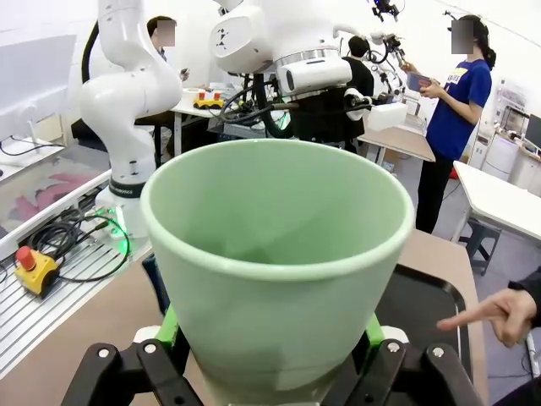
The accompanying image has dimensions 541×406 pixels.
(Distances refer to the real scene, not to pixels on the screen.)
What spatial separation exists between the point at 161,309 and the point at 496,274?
2.623m

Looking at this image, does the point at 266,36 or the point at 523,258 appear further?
the point at 523,258

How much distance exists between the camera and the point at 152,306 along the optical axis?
401 mm

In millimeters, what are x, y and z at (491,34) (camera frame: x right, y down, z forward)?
(3213, -2578, 3043)

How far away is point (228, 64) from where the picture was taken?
38.4 cm

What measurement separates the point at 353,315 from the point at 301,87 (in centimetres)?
29.2

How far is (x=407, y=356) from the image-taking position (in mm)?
88

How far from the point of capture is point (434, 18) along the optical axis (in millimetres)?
3085

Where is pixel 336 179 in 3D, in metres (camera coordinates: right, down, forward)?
(0.025, -0.012, 0.115)

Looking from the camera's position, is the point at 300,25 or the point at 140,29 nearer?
the point at 300,25

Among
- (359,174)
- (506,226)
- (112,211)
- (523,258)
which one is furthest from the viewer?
(523,258)

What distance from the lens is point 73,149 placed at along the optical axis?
100.8cm

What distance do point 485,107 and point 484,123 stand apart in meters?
0.351

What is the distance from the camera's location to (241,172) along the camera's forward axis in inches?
4.75

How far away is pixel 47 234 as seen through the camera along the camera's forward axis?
0.647 m

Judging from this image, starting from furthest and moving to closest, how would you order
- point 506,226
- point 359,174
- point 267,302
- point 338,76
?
1. point 506,226
2. point 338,76
3. point 359,174
4. point 267,302

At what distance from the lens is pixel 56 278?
54.0 cm

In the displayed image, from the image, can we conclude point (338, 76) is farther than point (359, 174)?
Yes

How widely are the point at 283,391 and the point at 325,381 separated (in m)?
0.016

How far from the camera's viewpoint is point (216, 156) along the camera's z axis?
0.112 meters

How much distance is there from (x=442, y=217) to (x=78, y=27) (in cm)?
378.5

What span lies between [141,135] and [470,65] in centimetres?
170.8

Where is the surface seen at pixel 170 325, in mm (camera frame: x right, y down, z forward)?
(-38, 43, 105)
